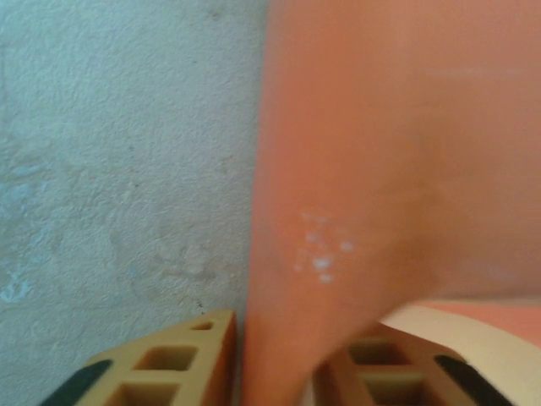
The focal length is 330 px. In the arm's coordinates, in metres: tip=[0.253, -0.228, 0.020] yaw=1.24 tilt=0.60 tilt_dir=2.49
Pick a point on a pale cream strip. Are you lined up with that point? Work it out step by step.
Pale cream strip: pixel (473, 338)
Where the gripper would land, going straight down: (269, 321)
Offset right in the picture ≈ 0.073 m
Offset up in the picture ≈ -0.011 m
Picture right, in the arm's axes = (cos(yaw), sin(yaw)) = (cos(1.24), sin(1.24)) = (0.325, 0.946)
Picture up, in the arm's axes = (-sin(yaw), cos(yaw)) = (-0.946, 0.325)
Move = offset right × picture right + offset up × picture up = 0.073 × (0.325, 0.946) + (-0.011) × (-0.946, 0.325) = (0.034, 0.065) m
Goal = tip + move = (0.253, -0.228) + (0.034, 0.065) = (0.287, -0.163) m
Distance to move = √(0.034² + 0.065²) = 0.073 m
Lined up (within 0.02 m)? 0.073 ≥ 0.02, so no
